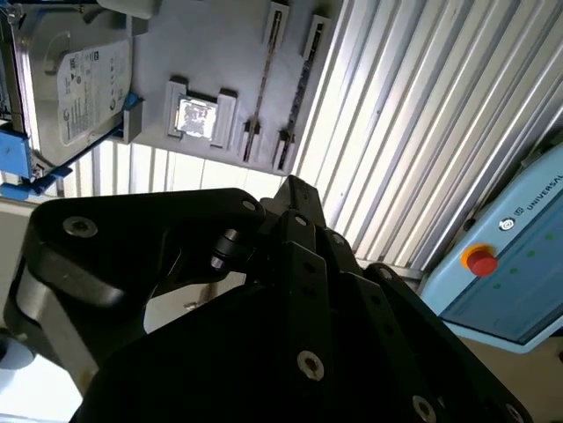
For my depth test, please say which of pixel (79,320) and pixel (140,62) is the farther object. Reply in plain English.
Checking pixel (79,320) against pixel (140,62), the farther from the camera turns out to be pixel (140,62).

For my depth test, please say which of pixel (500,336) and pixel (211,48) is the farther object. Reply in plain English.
Checking pixel (500,336) against pixel (211,48), the farther from the camera turns out to be pixel (500,336).

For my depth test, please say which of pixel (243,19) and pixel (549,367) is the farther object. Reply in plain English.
Checking pixel (243,19) against pixel (549,367), the farther from the camera turns out to be pixel (549,367).

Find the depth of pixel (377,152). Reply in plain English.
From the viewpoint of this photo, pixel (377,152) is 374 millimetres away.

